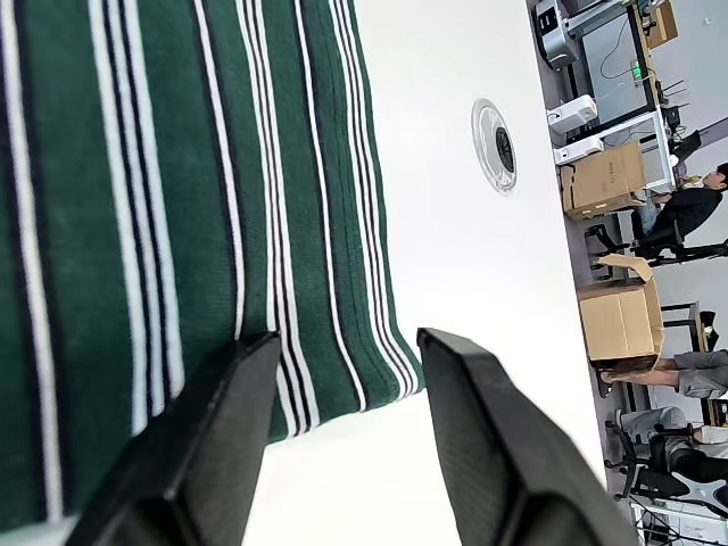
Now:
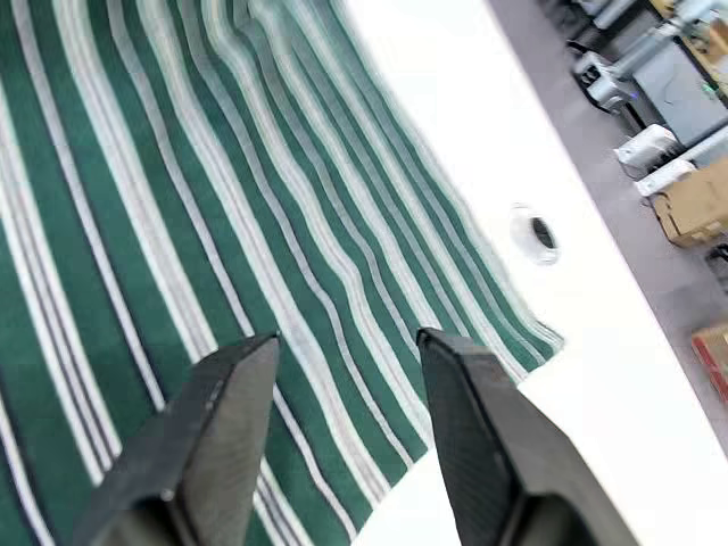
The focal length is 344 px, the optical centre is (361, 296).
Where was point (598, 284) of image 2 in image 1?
[522, 234]
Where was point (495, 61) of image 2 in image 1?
out of view
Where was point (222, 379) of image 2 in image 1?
on the gripper
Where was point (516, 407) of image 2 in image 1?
on the gripper
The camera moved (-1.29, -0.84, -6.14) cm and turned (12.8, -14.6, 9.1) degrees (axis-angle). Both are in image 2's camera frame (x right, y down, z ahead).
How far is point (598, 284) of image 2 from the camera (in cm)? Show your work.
Match in image 1: (522, 234)
Lens distortion: small
Without the rotation = (522, 234) rotated by (-12.8, 14.6, -9.1) degrees = (632, 272)
Disparity in x = 632 - 598 = 34 px
Pixels from centre = 632 - 361 = 271 px
Depth = (focal length * move right - pixels from centre * move ahead) / disparity = (344 * (-1.29) - 271 * (-6.14)) / 34 = (-443.76 - (-1663.94)) / 34 = 1220.18 / 34 = 35.9 cm
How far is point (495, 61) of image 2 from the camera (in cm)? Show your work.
Match in image 1: out of view, so can't triangulate
Estimated depth ≈ 42.7 cm
